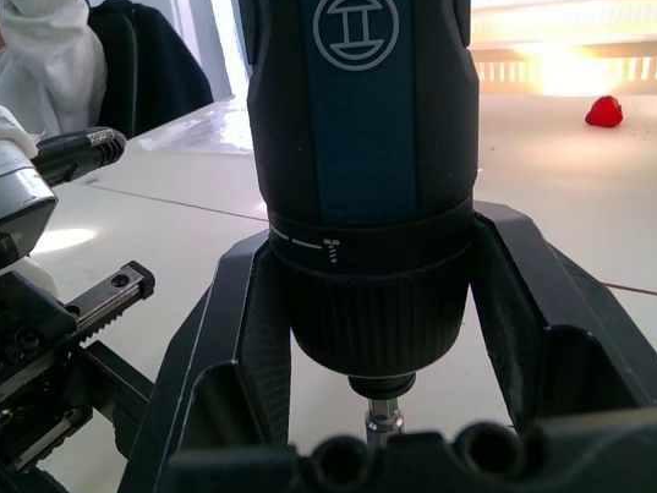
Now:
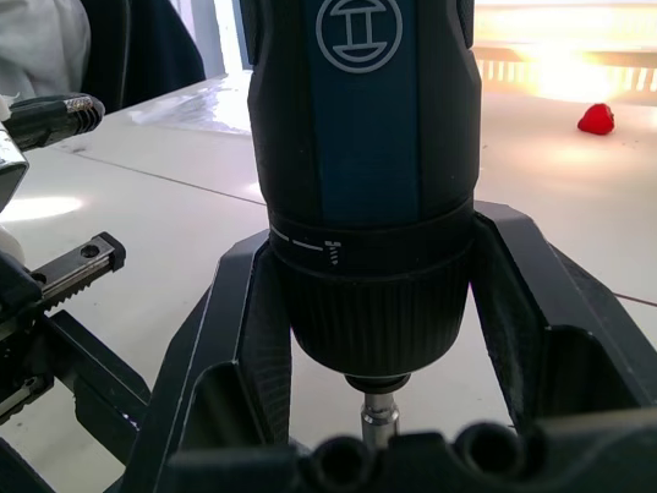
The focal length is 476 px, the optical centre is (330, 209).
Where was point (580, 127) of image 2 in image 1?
[588, 121]
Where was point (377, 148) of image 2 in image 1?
moved
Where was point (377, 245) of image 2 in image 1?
moved
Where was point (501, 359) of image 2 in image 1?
on the gripper
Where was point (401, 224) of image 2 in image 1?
moved
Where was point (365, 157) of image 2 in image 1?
moved
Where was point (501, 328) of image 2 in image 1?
on the gripper
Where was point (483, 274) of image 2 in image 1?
on the gripper
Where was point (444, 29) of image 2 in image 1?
on the gripper
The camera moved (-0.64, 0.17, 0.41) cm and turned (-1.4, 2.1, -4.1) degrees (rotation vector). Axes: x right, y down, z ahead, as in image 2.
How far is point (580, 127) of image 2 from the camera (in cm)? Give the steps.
In image 1: (588, 121)
Lens distortion: small
Corrected for the turn = (588, 121) rotated by (1.4, -2.1, 4.1) degrees = (573, 129)
Shift in x = 573 - 580 = -7 px, too small to triangulate
Estimated depth ~ 48.4 cm
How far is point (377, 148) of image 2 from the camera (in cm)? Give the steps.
In image 1: it moved, so can't triangulate
Estimated depth ~ 6.8 cm
